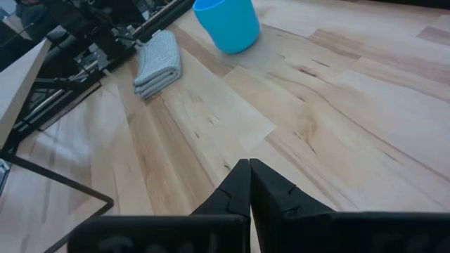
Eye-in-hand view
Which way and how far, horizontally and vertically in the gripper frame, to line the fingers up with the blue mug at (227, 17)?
The in-plane displacement from the gripper axis to the blue mug at (227, 17) amounts to 0.3in to the left and 3.5in up.
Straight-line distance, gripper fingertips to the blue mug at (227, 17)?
Measured from the fingertips, the blue mug at (227, 17) is 11.4in away.
